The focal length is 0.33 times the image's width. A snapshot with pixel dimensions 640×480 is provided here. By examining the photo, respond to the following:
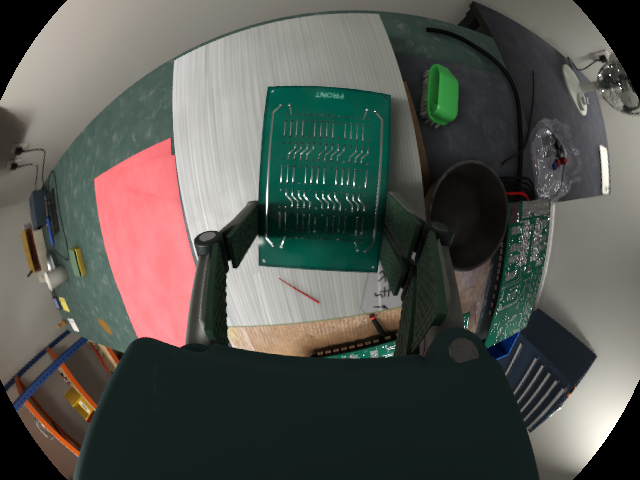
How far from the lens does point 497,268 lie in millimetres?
341

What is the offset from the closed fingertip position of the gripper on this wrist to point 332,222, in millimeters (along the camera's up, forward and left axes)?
(3, 2, -10)

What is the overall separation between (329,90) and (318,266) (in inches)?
6.20

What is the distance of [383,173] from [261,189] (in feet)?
0.344

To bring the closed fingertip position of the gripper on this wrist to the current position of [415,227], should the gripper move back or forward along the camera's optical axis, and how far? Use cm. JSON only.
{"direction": "back", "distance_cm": 5.7}

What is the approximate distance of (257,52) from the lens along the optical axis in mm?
173

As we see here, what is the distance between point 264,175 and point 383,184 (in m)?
0.101

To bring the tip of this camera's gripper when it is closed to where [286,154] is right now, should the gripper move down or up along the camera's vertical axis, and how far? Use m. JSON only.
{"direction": "up", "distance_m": 0.059}

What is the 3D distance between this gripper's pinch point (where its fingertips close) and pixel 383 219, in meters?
0.055

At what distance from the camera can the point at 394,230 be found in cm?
15.2

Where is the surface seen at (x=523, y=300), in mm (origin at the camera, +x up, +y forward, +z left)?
(-145, 320, -487)

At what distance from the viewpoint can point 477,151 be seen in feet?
0.930

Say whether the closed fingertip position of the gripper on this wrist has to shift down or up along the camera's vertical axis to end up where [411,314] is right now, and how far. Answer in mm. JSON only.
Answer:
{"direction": "down", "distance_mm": 52}

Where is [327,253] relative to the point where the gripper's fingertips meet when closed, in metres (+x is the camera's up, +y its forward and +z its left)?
(-0.024, 0.009, -0.006)

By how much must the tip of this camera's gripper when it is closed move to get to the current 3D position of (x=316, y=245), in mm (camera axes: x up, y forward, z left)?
(-17, 7, 4)

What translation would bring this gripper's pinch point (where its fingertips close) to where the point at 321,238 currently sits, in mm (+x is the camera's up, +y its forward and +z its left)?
(-11, 5, 0)

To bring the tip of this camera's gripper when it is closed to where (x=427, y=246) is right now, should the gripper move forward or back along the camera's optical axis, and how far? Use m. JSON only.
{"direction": "back", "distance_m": 0.070}

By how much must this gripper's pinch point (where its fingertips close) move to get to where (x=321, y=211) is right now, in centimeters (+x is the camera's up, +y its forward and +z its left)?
(1.2, 0.0, 0.0)

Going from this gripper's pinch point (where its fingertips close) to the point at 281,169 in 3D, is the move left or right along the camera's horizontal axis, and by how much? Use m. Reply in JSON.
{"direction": "left", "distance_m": 0.033}

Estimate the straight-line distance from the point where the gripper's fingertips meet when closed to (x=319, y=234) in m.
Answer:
0.009
